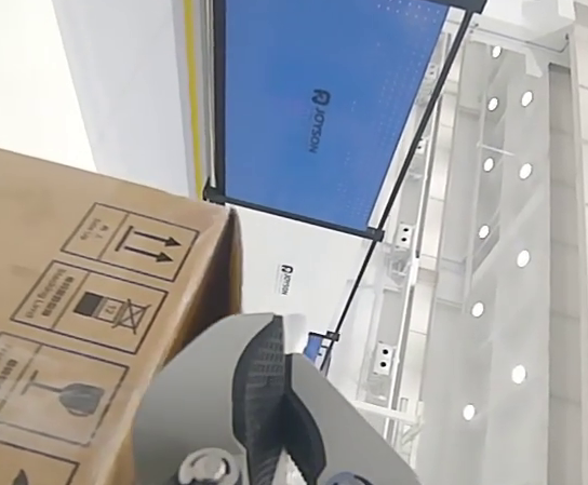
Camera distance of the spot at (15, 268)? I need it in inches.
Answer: about 7.9 inches
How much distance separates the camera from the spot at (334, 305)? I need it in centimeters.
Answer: about 407.1 centimeters
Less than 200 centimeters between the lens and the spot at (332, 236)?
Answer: no
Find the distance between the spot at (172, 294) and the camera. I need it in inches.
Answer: about 8.0 inches
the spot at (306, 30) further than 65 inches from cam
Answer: yes
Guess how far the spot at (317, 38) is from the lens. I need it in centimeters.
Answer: about 251.8 centimeters
